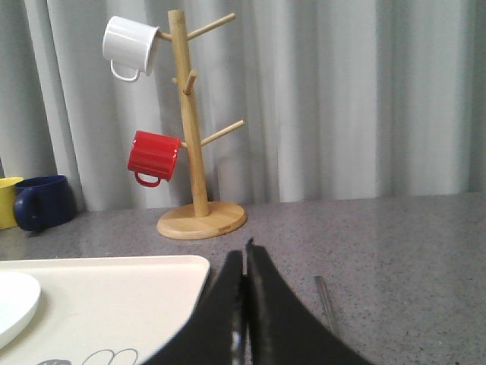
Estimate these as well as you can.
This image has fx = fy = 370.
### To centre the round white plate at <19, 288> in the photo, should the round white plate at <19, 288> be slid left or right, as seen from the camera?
Right

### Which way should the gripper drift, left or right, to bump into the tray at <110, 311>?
Left

